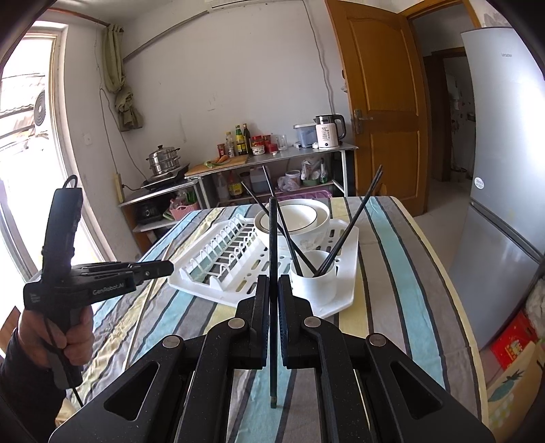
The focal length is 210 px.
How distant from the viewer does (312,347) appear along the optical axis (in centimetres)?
6.8

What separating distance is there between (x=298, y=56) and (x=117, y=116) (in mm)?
1638

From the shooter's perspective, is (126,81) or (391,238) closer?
(391,238)

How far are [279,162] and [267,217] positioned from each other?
140.3cm

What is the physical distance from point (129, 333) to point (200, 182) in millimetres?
1203

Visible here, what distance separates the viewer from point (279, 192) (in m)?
1.707

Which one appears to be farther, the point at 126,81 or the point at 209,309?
the point at 126,81

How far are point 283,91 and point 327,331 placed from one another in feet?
5.997

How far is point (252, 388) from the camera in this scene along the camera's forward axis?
20.8cm

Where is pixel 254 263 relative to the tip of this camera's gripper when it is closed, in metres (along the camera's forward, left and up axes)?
(0.304, 0.035, -0.035)

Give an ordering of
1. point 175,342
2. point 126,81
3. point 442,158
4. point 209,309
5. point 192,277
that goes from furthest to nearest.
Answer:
point 442,158 → point 126,81 → point 192,277 → point 209,309 → point 175,342

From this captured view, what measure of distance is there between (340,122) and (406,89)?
2.419ft

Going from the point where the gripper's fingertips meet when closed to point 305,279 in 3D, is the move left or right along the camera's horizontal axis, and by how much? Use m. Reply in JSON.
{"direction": "right", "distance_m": 0.046}

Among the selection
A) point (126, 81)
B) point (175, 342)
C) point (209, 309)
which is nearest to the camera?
point (175, 342)

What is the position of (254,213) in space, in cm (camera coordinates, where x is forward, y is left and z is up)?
(65.4, 5.1, 4.8)

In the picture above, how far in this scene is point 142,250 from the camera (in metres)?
1.597

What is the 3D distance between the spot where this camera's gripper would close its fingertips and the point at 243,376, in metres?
0.188

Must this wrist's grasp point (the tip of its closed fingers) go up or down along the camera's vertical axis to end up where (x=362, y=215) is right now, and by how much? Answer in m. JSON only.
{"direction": "up", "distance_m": 0.073}

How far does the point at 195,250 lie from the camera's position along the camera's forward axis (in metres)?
0.507

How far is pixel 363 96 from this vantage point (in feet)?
3.870

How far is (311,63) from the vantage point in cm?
134.6

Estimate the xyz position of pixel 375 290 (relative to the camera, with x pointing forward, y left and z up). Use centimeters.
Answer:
(31.1, -17.5, -10.4)

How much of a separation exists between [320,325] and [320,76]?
1.918m

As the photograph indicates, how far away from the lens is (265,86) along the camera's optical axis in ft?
4.745

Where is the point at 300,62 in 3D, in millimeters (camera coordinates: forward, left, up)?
(1341, -251, 1389)

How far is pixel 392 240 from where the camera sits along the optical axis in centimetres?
41.2

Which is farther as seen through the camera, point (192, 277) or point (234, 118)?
point (234, 118)
